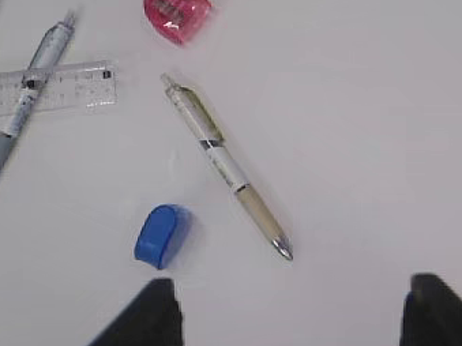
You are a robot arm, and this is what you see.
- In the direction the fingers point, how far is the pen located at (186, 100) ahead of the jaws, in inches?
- 12.4 in
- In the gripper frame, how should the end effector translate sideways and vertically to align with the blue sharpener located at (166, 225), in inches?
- 2.7 in left / 5.0 in down
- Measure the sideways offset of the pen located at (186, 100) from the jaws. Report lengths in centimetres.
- 6.2 cm left
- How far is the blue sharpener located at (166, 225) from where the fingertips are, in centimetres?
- 28.4 cm
